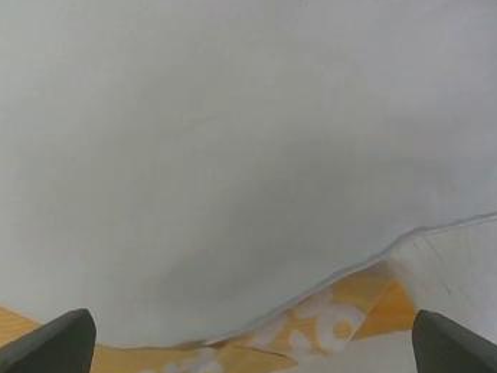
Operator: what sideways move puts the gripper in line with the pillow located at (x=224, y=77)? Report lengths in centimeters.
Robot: 1.6 centimeters left
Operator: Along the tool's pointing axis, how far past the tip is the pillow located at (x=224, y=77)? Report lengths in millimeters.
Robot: About 198 millimeters
